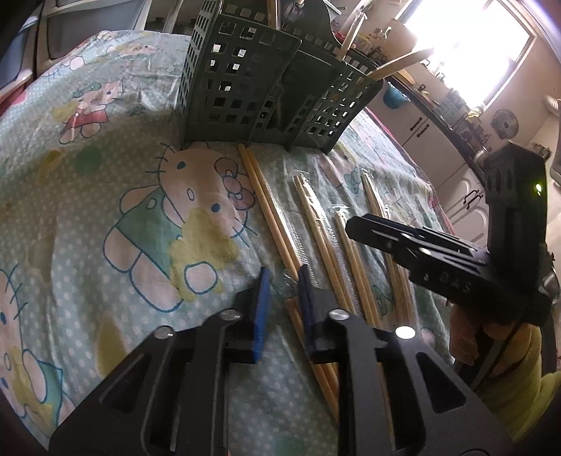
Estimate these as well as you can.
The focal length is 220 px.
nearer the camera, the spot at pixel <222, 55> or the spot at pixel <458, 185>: The spot at pixel <222, 55>
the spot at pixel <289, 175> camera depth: 183 millimeters
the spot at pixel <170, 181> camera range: 126 millimeters
